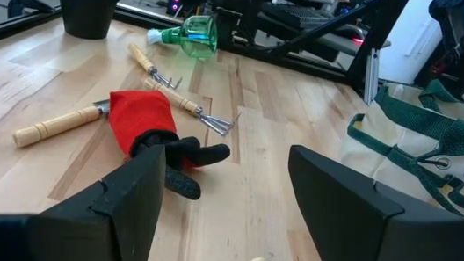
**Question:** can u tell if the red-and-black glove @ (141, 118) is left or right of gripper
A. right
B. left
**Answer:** B

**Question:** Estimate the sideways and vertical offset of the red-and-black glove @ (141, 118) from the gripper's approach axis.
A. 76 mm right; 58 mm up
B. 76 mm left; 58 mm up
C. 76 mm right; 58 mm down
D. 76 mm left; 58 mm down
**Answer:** D

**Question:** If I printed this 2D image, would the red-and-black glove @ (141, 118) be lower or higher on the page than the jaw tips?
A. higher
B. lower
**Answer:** A

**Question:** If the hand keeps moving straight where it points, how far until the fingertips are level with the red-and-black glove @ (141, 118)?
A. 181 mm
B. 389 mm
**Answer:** A

